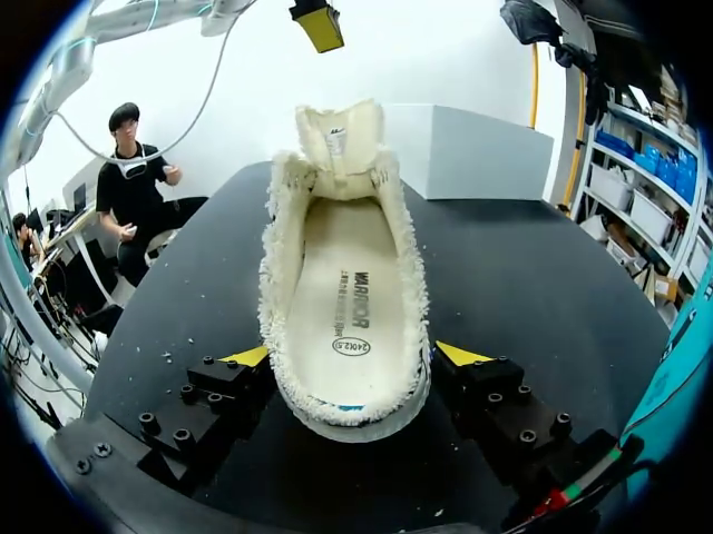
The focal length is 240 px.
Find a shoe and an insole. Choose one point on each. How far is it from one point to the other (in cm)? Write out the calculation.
Shoe: at (342, 283), depth ≈ 12.0 cm
Insole: at (345, 323), depth ≈ 10.6 cm
Gap in the image plane ≈ 1.8 cm
Depth gap = 12.0 - 10.6 = 1.4 cm
Total distance = √(gap in the image plane² + depth gap²) = √(1.8² + 1.4²) = 2.3 cm
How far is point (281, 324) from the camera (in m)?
0.093
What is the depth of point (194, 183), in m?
1.191
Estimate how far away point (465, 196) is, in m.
0.336
